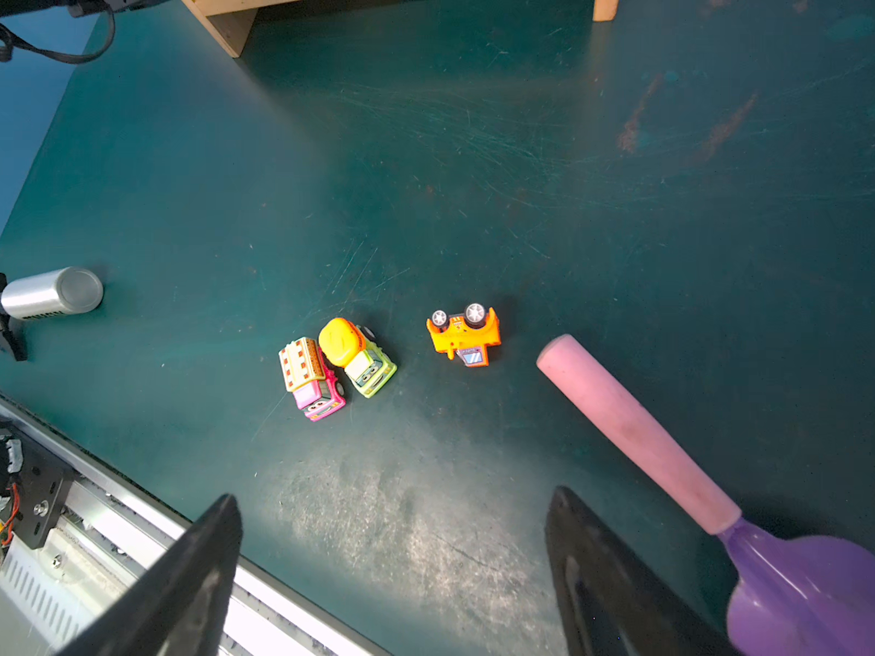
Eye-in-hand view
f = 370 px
Prompt: If grasping right here misses the overturned orange car, should the retry be further to the left or right in the camera view?
Response: Right

Prompt: Poking the pink handle so it moves away from the image's vertical centre line: left or right side?
Response: Left

Prompt: Copying the photo's arrangement of the pink truck and the pink handle onto a shelf, which side would the pink truck occupy, left or right?
Response: Left

Prompt: For an arm entering from the right edge of the camera's view, which of the overturned orange car or the pink truck is first in line?
Response: The overturned orange car

